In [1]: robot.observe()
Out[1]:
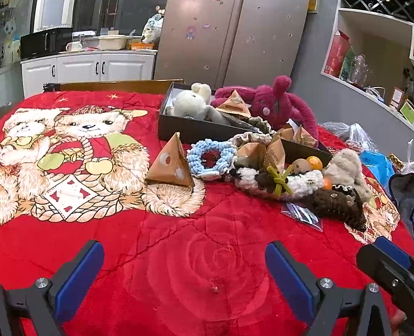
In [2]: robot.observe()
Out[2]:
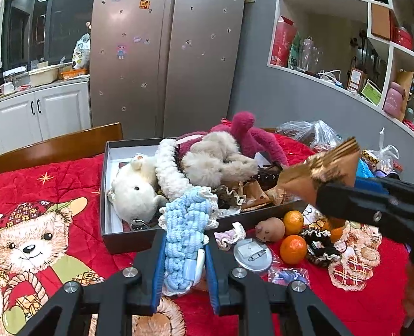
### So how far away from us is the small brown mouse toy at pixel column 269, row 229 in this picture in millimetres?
235 mm

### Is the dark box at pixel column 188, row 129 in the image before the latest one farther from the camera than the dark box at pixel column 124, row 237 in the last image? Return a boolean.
true

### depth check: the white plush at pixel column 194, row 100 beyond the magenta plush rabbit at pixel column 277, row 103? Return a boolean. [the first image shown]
false

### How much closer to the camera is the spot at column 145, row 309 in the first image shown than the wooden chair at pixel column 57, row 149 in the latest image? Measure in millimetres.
307 mm

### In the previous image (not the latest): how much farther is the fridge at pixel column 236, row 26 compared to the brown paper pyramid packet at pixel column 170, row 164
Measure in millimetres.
774 mm

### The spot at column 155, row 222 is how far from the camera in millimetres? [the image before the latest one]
162 mm

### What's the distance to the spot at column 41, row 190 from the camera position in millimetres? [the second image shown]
238 mm

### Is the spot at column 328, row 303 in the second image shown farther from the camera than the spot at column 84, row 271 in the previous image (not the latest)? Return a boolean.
true

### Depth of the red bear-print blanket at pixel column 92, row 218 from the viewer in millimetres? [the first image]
145 mm

